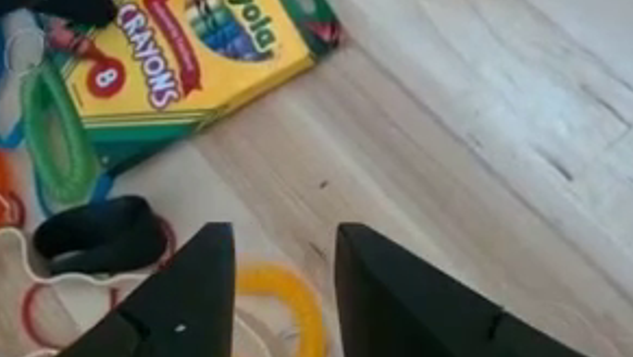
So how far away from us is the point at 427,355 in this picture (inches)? about 2.8 in
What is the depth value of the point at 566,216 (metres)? about 0.258 m
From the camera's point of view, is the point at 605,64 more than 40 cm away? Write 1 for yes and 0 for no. 0
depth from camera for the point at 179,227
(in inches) about 11.3 in
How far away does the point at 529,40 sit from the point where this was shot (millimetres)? about 268 mm
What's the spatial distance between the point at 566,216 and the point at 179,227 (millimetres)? about 144 mm
